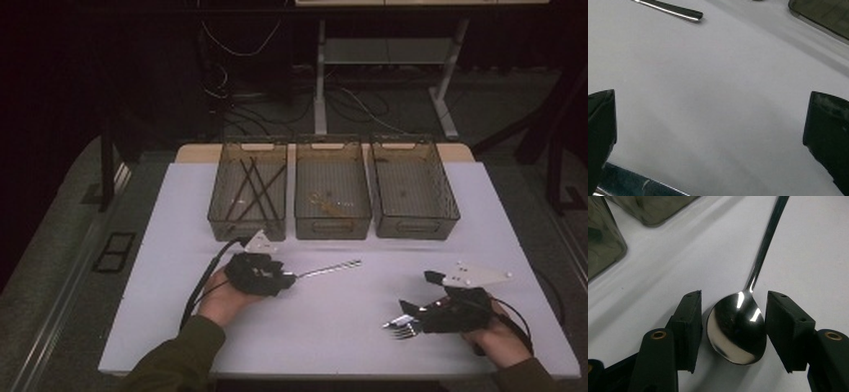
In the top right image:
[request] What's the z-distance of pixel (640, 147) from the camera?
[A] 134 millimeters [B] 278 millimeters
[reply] A
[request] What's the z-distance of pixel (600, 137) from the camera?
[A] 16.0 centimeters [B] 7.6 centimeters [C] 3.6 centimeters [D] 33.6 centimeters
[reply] B
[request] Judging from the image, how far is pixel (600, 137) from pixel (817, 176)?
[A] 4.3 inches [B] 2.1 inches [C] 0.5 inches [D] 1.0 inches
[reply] A
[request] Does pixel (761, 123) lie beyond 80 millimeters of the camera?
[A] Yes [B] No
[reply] A
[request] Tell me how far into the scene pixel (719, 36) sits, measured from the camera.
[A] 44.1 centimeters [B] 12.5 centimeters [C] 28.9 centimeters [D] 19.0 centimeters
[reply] D
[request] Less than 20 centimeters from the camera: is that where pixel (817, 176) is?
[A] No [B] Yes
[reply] B
